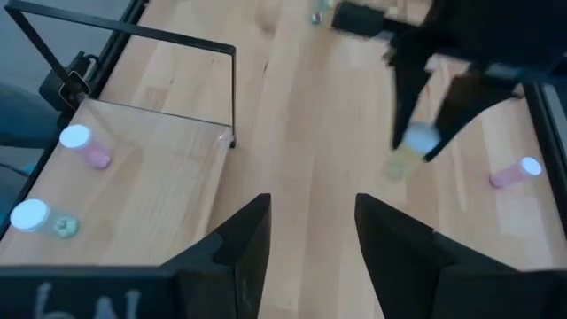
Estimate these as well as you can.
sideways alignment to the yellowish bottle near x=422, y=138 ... right 10.1 cm
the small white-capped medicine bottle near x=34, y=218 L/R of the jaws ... left
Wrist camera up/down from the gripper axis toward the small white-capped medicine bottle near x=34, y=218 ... down
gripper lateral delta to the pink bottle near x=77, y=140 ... left 21.1 cm
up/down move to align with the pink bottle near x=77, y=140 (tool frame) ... down 2.7 cm
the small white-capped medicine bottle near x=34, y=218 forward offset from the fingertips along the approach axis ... 11.6 cm
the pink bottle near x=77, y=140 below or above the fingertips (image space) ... above
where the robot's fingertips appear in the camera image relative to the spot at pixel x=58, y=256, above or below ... above
